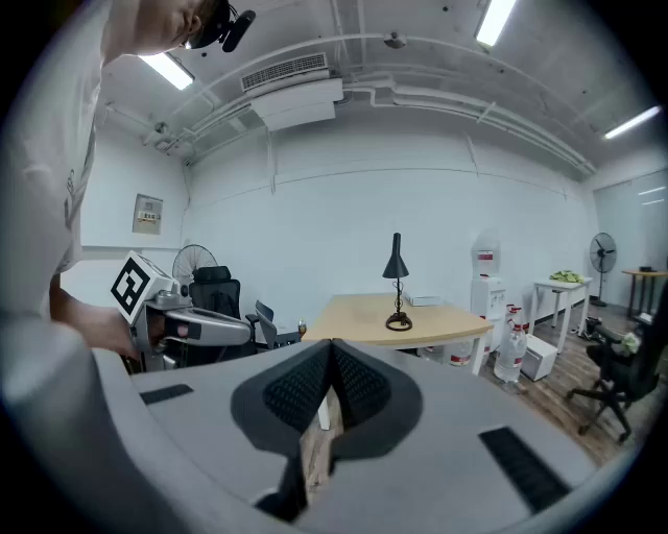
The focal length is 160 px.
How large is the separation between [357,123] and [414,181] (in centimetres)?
109.0

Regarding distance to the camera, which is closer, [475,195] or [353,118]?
[475,195]

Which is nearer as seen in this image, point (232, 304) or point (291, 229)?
point (232, 304)

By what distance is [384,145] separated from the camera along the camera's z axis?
1.604 meters

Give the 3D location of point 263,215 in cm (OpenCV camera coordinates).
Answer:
(-88.8, -61.1, 182.8)

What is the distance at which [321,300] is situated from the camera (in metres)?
1.740

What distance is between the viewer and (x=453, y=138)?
145.5cm

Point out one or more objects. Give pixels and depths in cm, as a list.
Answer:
- lamp (396,267): 77.4 cm

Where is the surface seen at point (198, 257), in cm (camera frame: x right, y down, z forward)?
(-194.0, -10.2, 184.7)

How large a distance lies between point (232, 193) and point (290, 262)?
4.461ft

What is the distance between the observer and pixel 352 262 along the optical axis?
66.38 inches

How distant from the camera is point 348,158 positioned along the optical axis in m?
1.670

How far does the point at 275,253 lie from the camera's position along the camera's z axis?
71.40 inches

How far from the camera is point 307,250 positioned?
1.754m

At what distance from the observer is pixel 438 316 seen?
0.841 m

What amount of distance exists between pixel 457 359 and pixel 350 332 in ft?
3.688

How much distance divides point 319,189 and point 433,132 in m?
1.702

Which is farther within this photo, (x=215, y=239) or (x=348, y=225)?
(x=215, y=239)
